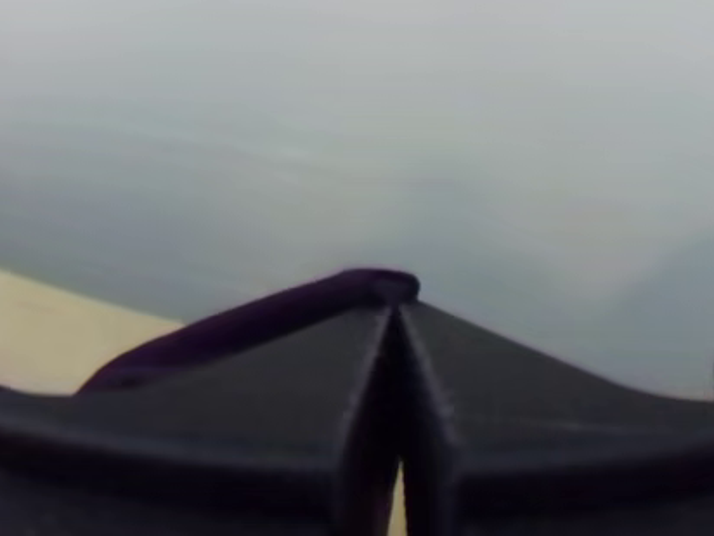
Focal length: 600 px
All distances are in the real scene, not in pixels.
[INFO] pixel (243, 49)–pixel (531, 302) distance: 0.341 m
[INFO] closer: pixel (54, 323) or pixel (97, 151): pixel (54, 323)
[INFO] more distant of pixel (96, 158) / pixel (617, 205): pixel (96, 158)
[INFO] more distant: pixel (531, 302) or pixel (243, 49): pixel (531, 302)
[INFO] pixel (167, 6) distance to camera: 0.449 m
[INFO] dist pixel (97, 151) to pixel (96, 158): 0.009 m
